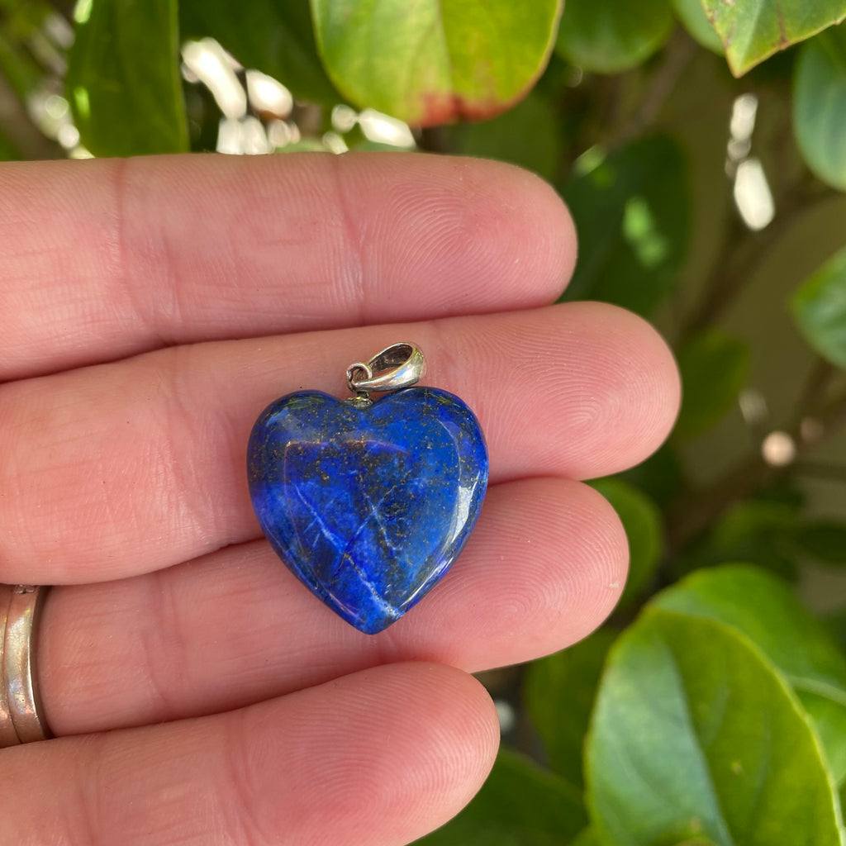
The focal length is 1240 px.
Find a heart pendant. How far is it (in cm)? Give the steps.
Position in the image: (368, 487)
Edge pixels: (349, 621), (392, 347)
Size in the image = √((392 − 349)² + (621 − 347)²) = 277 px
Physical size ≈ 2.8 cm
Depth = focal length × physical size / size in the image = 1240 × 2.8 / 277 = 12.5 cm
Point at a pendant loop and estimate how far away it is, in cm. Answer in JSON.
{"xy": [387, 370], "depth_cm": 13.1}
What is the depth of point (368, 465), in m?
0.127
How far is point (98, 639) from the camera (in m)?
0.130
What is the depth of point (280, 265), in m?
0.137
